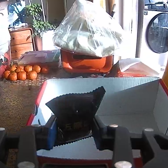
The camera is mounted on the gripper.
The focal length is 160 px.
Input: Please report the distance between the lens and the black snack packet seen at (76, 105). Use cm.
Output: about 12.5 cm
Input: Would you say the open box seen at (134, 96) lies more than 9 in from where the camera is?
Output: yes
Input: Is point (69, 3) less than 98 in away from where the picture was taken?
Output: yes
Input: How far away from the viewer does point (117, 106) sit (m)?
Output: about 0.407 m
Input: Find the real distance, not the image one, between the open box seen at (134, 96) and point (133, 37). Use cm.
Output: about 144.1 cm
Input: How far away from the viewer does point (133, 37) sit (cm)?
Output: about 166.9 cm
